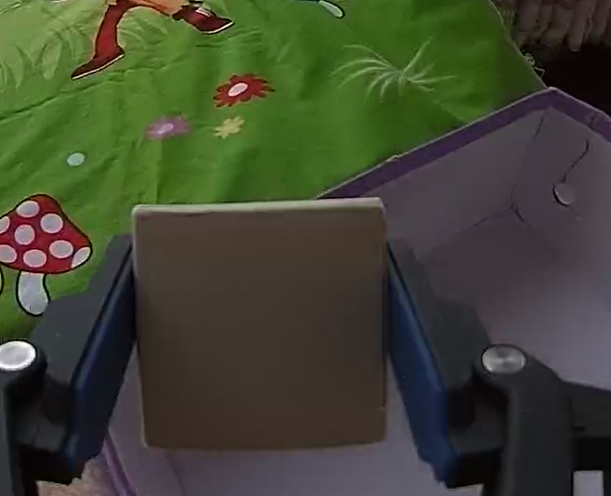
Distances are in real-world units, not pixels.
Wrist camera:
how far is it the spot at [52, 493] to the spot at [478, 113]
Around 29 cm
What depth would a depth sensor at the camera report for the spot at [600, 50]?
Around 119 cm
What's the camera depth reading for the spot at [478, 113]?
Around 32 cm
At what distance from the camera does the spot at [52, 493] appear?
Around 18 cm
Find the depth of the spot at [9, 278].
Around 26 cm
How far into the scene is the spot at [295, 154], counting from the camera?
Around 30 cm
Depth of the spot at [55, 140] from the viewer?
Around 31 cm
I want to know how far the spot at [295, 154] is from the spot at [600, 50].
Around 121 cm
